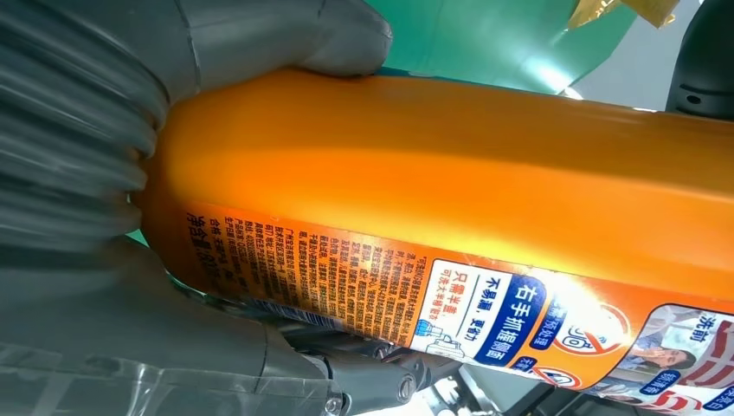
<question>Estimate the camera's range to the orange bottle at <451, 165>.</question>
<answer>8.2 centimetres</answer>
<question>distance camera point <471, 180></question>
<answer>8.1 centimetres</answer>
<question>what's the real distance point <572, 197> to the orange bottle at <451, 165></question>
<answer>2.5 centimetres</answer>
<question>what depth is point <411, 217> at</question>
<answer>8.4 centimetres</answer>
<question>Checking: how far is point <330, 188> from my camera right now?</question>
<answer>8.5 centimetres</answer>
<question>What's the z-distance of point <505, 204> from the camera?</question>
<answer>8.1 centimetres</answer>
